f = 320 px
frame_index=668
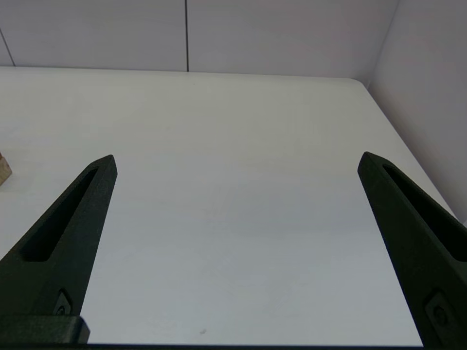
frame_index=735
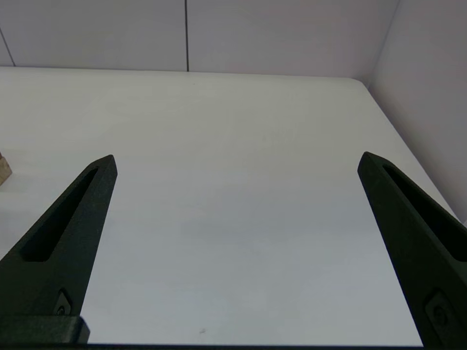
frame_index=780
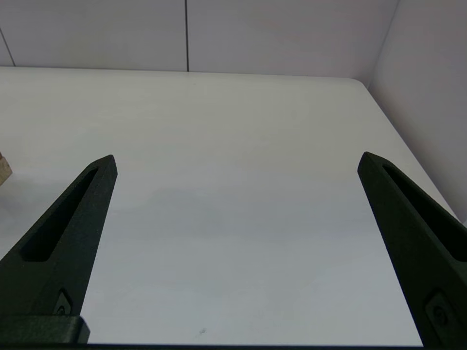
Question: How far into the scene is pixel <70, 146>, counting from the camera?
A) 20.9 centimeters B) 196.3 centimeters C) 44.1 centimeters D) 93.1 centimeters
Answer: C

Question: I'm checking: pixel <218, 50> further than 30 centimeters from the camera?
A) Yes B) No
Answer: A

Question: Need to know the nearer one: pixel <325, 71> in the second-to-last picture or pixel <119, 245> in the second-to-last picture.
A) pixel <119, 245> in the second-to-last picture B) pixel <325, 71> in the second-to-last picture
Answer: A

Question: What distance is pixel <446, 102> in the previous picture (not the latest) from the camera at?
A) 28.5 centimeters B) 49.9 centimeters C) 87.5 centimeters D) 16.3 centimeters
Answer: B

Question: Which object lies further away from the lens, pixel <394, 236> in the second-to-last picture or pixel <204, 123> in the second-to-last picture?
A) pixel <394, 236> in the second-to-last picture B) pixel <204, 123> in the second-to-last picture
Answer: B

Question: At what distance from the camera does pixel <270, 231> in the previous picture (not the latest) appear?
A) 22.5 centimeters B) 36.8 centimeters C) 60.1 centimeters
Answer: B

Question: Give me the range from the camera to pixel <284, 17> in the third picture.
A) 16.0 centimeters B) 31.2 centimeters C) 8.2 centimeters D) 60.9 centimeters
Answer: D

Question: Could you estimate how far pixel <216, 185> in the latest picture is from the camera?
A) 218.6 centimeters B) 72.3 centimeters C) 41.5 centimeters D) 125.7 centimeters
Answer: C

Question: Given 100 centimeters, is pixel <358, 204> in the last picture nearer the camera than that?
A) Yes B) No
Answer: A

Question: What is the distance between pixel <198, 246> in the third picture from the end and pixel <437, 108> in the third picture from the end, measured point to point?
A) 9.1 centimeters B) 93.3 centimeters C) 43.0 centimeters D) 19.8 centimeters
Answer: C

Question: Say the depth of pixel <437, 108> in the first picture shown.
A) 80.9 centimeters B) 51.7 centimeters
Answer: B

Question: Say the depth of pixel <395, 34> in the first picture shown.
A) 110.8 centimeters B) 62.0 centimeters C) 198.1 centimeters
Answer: B

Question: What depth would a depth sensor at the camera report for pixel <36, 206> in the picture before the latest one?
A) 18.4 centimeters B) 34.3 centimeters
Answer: B

